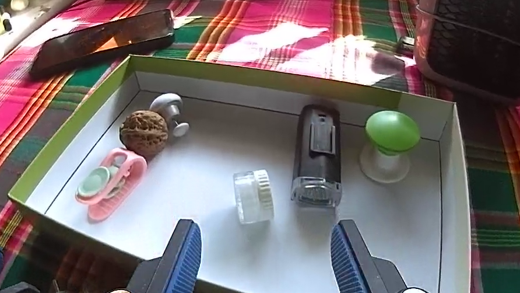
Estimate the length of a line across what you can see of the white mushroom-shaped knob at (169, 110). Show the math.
Actual size ≈ 3.2 cm
Edges: (158, 96), (187, 131)
Size in the image = √((187 − 158)² + (131 − 96)²) = 45 px
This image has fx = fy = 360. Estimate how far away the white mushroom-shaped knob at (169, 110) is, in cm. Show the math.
Depth = focal length × actual size ÷ size in the image = 360 × 3.2 ÷ 45 = 25.6 cm
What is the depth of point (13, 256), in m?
0.180
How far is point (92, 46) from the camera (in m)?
0.329
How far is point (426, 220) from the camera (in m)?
0.188
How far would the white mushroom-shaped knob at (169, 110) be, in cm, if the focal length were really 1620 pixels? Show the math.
Depth = focal length × actual size ÷ size in the image = 1620 × 3.2 ÷ 45 = 115.2 cm
